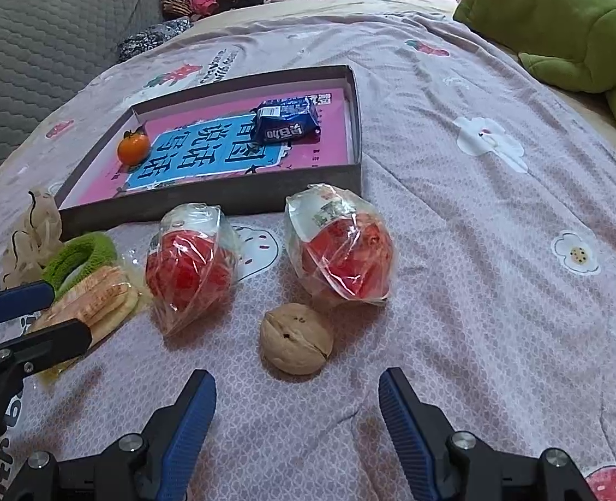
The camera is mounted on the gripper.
straight-line distance the spot at pixel (290, 87) to the walnut at (298, 339):
33.6 cm
straight-line distance the spot at pixel (424, 154) to the spot at pixel (504, 455):
24.1 cm
straight-line distance the spot at pixel (563, 237) to the spot at pixel (213, 153):
30.2 cm
straight-line distance the spot at pixel (515, 206) to the spot at pixel (488, 274):
7.2 cm
the spot at pixel (424, 154) depth estimate:
26.1 cm
camera proximity the spot at pixel (563, 237) vs the walnut at (298, 339):
The walnut at (298, 339)
the spot at pixel (213, 153) distance from lens:
30.7 cm
the spot at pixel (290, 87) camera depth:
37.7 cm
